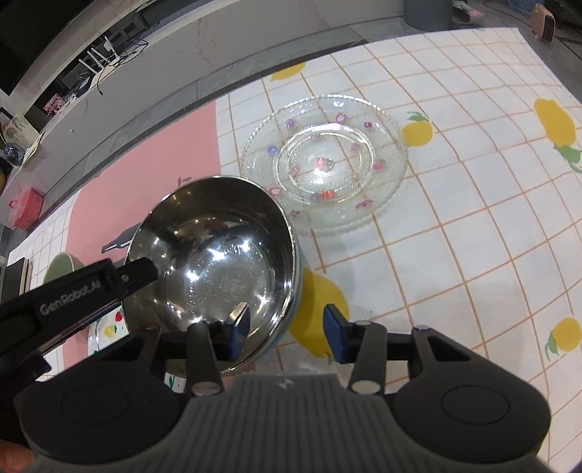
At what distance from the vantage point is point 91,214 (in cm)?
32.7

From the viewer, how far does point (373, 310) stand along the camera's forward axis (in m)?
0.183

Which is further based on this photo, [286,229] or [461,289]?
[461,289]

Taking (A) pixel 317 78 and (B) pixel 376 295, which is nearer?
(B) pixel 376 295

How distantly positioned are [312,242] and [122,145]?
4.296ft

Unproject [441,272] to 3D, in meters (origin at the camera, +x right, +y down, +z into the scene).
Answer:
(0.113, 0.020, 0.177)

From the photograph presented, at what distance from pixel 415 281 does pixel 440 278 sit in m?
0.020

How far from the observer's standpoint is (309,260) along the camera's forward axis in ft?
0.685

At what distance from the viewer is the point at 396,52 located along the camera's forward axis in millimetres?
268

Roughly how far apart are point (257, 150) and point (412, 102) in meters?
0.171

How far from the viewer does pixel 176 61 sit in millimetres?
968

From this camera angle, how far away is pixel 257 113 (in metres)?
0.286

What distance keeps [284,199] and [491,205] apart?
0.182 m

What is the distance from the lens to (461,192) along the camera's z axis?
191mm

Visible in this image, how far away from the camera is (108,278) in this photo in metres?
0.103

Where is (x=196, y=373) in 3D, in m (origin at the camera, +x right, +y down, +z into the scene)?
(-0.023, 0.033, 0.062)

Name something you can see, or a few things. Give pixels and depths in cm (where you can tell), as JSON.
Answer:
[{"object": "checked tablecloth", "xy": [473, 237], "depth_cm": 17.7}, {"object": "clear glass plate", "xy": [324, 160]}]
